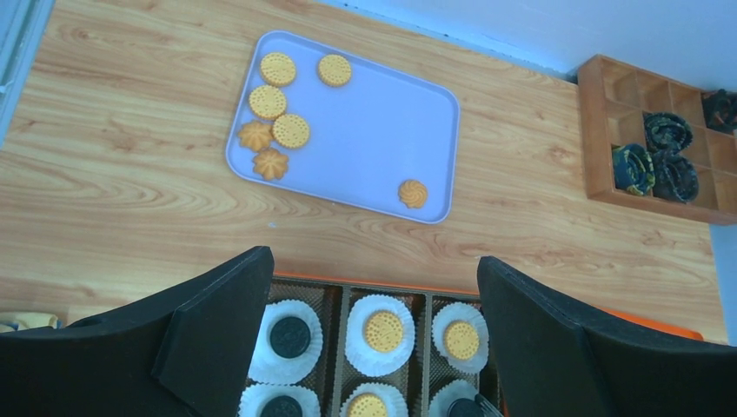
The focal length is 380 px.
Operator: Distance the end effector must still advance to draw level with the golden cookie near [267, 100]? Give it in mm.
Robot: Around 338 mm.
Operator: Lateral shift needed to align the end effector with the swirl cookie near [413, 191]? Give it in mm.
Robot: 48 mm to the right.
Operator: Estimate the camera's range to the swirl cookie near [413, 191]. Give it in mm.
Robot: Around 524 mm.
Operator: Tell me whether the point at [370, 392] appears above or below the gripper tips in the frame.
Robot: Below.
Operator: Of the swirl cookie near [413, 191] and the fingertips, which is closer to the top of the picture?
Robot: The swirl cookie near [413, 191].
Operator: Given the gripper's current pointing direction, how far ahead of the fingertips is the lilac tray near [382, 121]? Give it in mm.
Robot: Around 368 mm.
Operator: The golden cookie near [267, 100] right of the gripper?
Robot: Nope.
